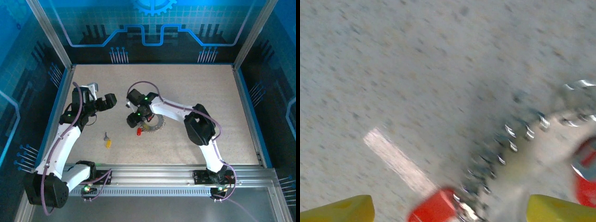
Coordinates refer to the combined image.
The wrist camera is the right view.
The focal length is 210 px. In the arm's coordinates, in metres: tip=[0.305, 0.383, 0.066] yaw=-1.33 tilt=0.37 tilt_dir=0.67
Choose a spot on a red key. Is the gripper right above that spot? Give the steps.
Red key: at (431, 212)
Where the gripper would land: (461, 168)
Error right in the image ~ -0.022 m
Error up in the image ~ -0.034 m
Image right, in the arm's axes = (cos(yaw), sin(yaw)) = (cos(-1.33), sin(-1.33)) = (0.238, -0.971)
Image up, in the arm's axes = (-sin(yaw), cos(yaw)) = (0.971, 0.238)
Move = error right * image right + error up * image up = -0.022 * (0.238, -0.971) + (-0.034) * (0.971, 0.238) = (-0.038, 0.013) m
Goal = tip + move = (0.305, 0.383) + (-0.038, 0.013) = (0.267, 0.396) m
Distance to move = sqrt((-0.038)**2 + 0.013**2) = 0.040 m
Lined up (within 0.02 m)? 0.040 >= 0.02, so no
